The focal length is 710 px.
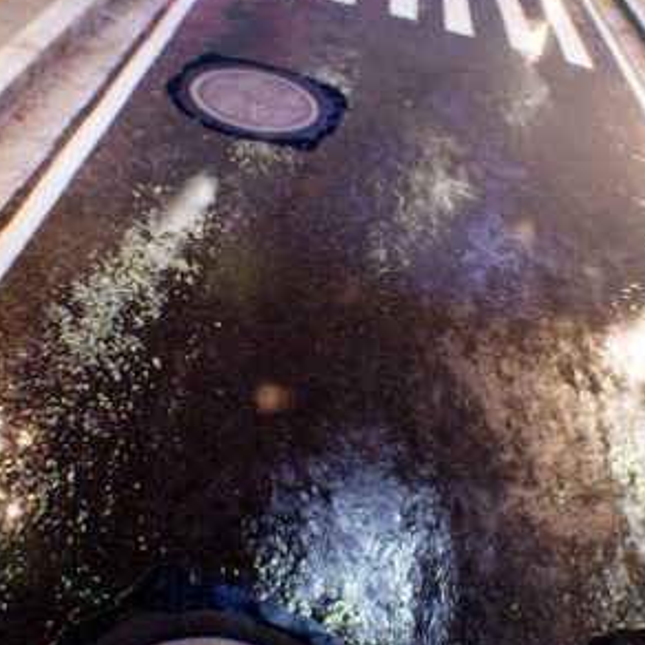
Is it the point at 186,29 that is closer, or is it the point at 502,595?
the point at 502,595

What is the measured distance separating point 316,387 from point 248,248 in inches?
46.7

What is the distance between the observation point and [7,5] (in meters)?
5.89

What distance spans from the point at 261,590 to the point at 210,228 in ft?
7.92

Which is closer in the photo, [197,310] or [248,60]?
[197,310]

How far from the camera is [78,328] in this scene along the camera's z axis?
12.6ft

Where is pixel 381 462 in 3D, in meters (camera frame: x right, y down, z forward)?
(0.31, 0.69, 3.50)

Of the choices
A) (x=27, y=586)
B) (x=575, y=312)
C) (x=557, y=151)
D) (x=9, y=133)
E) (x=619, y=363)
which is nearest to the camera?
(x=27, y=586)

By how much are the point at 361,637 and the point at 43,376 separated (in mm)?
1909

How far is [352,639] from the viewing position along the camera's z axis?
2.85m

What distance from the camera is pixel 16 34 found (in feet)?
18.3

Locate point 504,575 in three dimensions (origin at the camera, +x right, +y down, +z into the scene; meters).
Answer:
(0.84, 1.14, 3.15)

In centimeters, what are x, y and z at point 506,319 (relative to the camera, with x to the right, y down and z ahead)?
(121, -3, 447)

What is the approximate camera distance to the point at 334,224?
4.90m

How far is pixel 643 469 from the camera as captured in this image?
3730mm

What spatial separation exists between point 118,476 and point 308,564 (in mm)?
913

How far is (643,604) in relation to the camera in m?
3.14

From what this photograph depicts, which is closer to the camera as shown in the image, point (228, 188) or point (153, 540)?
point (153, 540)

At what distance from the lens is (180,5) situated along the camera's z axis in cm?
712

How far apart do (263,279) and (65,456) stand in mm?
1565

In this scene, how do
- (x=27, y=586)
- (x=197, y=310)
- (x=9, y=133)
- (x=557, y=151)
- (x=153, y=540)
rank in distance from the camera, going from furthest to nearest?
(x=557, y=151), (x=9, y=133), (x=197, y=310), (x=153, y=540), (x=27, y=586)

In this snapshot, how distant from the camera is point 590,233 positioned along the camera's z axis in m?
5.45

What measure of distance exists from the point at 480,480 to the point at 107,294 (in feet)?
7.32
